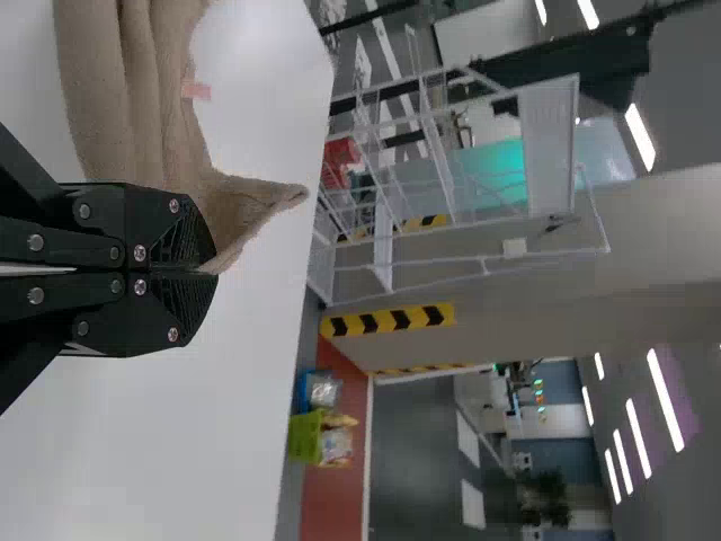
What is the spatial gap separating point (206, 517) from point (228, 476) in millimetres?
50

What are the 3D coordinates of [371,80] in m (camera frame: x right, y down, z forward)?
(0.061, -2.067, 4.873)

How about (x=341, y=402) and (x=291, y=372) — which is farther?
(x=341, y=402)

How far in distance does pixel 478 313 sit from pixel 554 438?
12581mm

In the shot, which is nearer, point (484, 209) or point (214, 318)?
point (214, 318)

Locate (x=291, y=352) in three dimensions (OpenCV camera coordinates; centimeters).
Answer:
(-11.7, 13.3, 69.9)

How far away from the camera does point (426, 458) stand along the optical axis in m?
4.525

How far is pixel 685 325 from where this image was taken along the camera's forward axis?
237.2cm

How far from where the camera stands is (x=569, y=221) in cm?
234.9

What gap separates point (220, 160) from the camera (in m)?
0.607

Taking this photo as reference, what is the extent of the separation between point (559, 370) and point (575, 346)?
39.142ft

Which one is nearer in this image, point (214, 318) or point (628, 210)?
point (214, 318)

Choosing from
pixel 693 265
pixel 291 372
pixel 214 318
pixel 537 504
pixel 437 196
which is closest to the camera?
pixel 214 318

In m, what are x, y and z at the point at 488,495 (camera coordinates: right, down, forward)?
(2.251, 4.188, 8.088)

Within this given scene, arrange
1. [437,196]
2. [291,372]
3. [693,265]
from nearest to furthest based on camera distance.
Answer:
[291,372] → [693,265] → [437,196]

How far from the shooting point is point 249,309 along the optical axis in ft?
2.018

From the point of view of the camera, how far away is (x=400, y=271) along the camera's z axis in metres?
2.679

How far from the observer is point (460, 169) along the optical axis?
8.300 ft

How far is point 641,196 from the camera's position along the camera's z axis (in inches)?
91.54

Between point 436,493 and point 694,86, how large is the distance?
4.599 meters

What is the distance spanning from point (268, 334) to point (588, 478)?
569.36 inches

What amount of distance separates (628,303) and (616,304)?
0.051m

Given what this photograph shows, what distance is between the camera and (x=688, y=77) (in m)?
3.909
